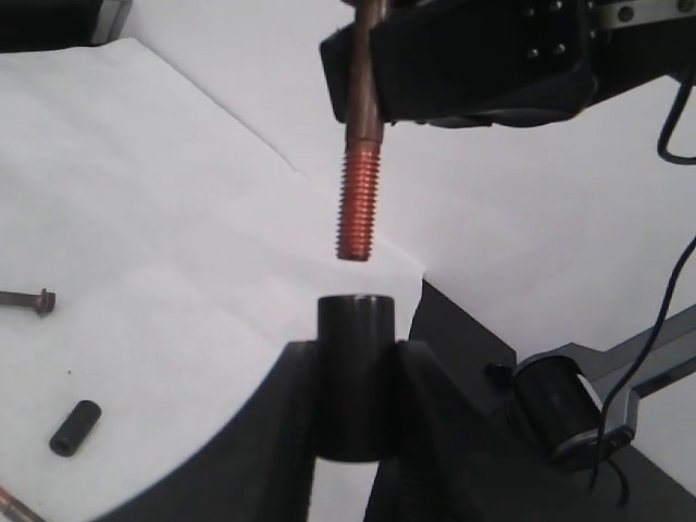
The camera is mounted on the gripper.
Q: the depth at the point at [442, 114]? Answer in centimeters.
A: Approximately 15.1 cm
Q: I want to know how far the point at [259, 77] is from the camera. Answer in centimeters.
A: Approximately 79.4 cm
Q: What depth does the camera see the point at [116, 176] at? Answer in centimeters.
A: Approximately 56.5 cm
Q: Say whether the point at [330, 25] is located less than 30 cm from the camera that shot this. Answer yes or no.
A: No
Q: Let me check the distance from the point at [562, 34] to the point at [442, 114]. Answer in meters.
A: Approximately 0.036 m
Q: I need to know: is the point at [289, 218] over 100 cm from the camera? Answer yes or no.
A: No
